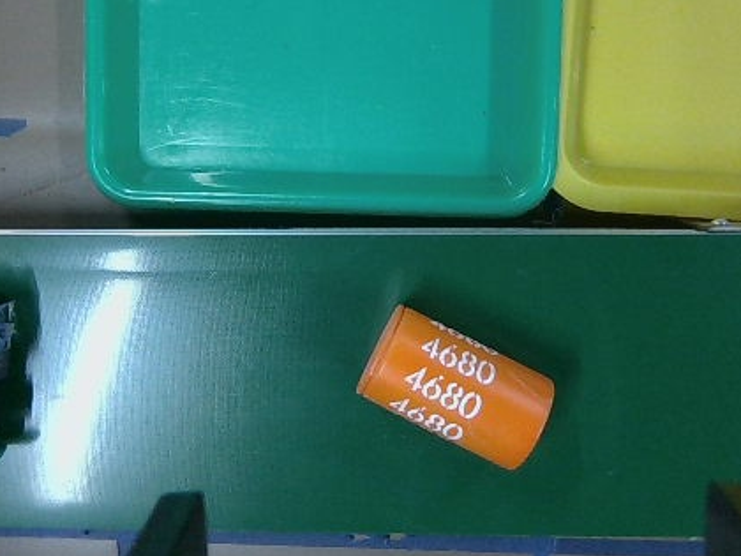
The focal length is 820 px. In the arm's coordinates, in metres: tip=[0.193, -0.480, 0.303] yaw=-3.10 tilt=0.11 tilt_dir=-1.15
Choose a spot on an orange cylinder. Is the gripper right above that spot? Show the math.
Orange cylinder: at (427, 373)
Spot straight below the gripper: (437, 328)
Error right in the picture: about -0.005 m
Error up in the picture: about -0.020 m
Picture right, in the arm's axes = (cos(yaw), sin(yaw)) = (cos(-3.10), sin(-3.10)) = (-0.999, -0.042)
Picture up, in the arm's axes = (-sin(yaw), cos(yaw)) = (0.042, -0.999)
Move = error right * picture right + error up * picture up = -0.005 * (-0.999, -0.042) + (-0.020) * (0.042, -0.999) = (0.004, 0.020) m
Goal = tip + move = (0.193, -0.480) + (0.004, 0.020) = (0.197, -0.460) m
Length of the move = sqrt(0.004^2 + 0.020^2) = 0.02040 m
Lined up (within 0.02 m)? 0.02040 >= 0.02, so no
